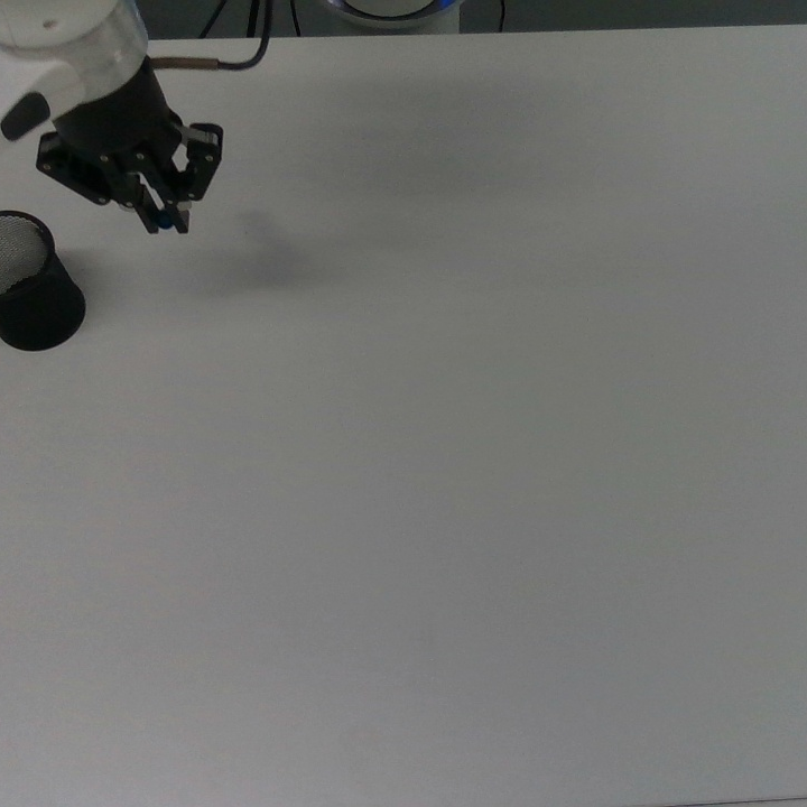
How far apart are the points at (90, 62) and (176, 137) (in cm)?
10.7
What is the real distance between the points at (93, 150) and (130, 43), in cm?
8.8
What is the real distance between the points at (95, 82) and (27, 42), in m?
0.045
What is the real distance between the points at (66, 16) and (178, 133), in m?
0.139
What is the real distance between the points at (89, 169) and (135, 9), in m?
0.176
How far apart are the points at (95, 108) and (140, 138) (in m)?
0.042
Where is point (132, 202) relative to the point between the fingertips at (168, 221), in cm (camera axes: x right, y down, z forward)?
-1.3, -0.6, -4.4
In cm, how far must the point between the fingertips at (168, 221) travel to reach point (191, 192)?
6.3
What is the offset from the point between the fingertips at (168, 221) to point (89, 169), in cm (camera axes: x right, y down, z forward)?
-4.4, -2.9, -4.9
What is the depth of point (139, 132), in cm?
65.8
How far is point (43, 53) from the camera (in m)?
0.569
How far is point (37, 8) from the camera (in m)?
0.547
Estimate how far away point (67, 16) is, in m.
0.556
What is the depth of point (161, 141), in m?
0.691
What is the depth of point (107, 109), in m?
0.628
